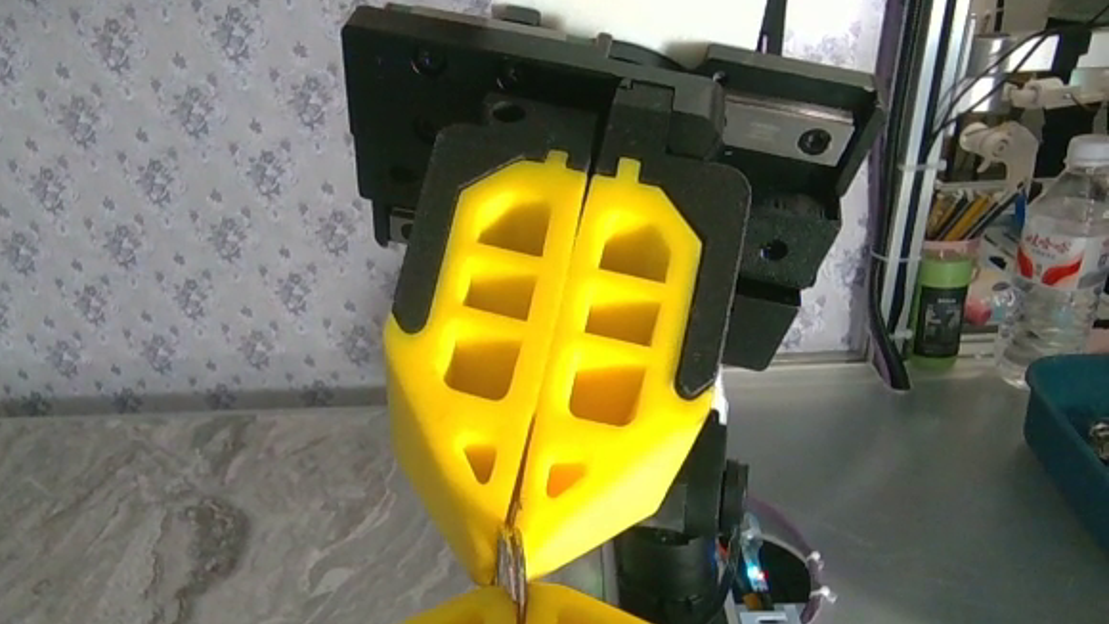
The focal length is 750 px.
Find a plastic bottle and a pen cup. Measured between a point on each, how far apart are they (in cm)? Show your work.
Plastic bottle: pixel (1064, 242), depth ≈ 62.1 cm
Pen cup: pixel (945, 270), depth ≈ 70.2 cm
Offset across the image ≈ 5.5 cm
Depth offset = 70.2 - 62.1 = 8.1 cm
Distance = sqrt(offset across the image^2 + depth offset^2) = sqrt(5.5^2 + 8.1^2) = 9.8 cm
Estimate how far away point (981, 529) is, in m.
0.552
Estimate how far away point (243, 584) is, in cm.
56.5
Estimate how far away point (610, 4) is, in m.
0.144
